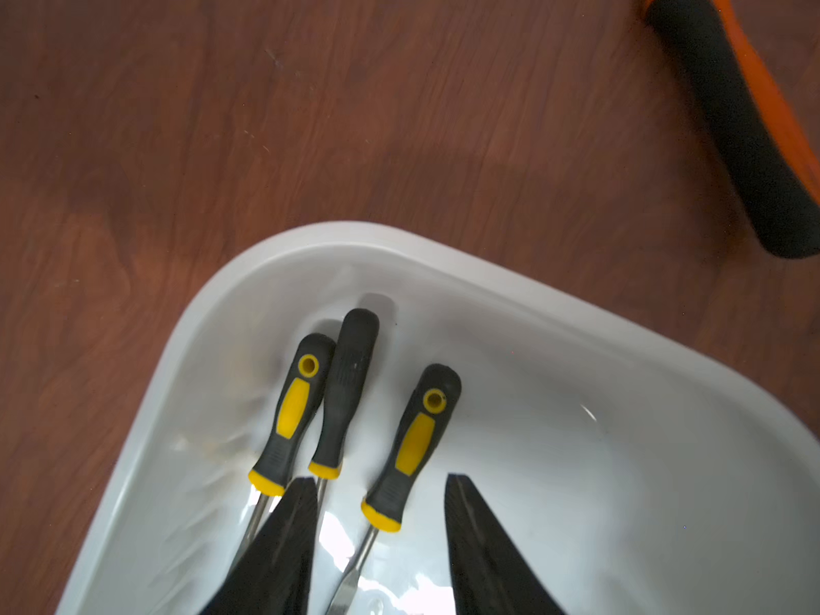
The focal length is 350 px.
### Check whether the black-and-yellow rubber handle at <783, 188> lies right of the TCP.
Yep.

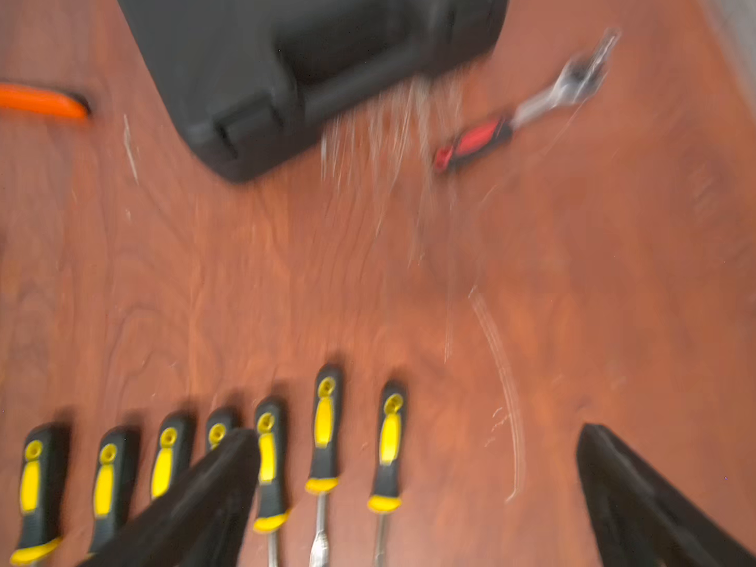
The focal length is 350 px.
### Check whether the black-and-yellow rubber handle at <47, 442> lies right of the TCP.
Nope.

